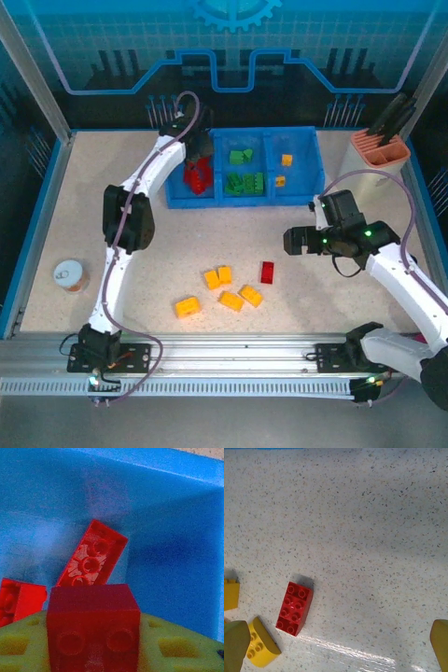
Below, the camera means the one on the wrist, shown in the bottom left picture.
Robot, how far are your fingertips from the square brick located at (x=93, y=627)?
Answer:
2 cm
